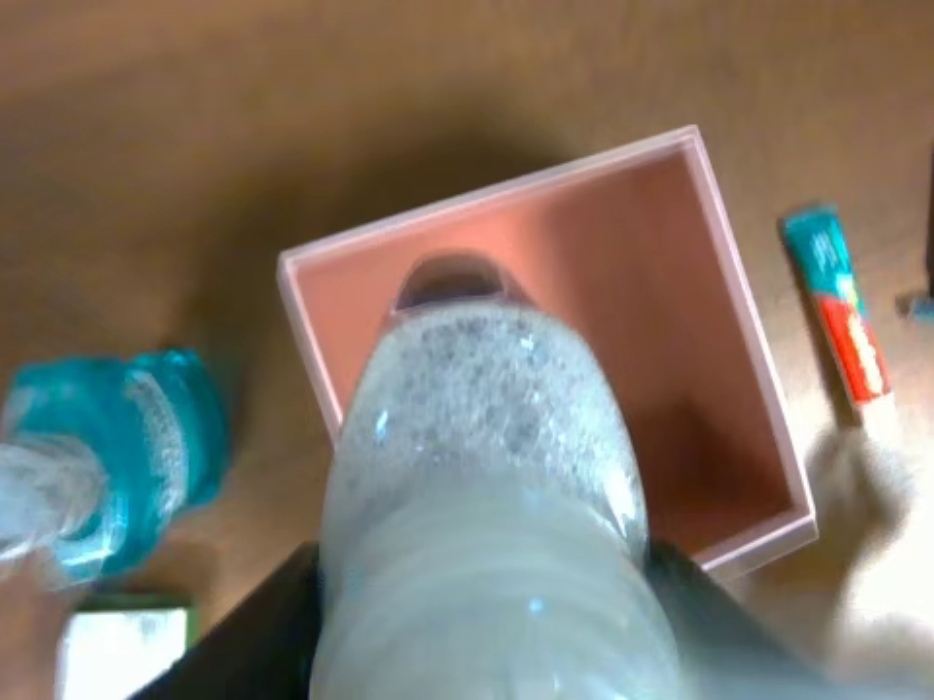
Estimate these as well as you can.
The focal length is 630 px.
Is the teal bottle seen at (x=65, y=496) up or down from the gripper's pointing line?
down
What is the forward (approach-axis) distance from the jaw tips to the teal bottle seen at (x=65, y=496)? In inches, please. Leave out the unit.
3.2
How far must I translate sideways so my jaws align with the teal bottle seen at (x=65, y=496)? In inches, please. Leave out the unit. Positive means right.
-5.2
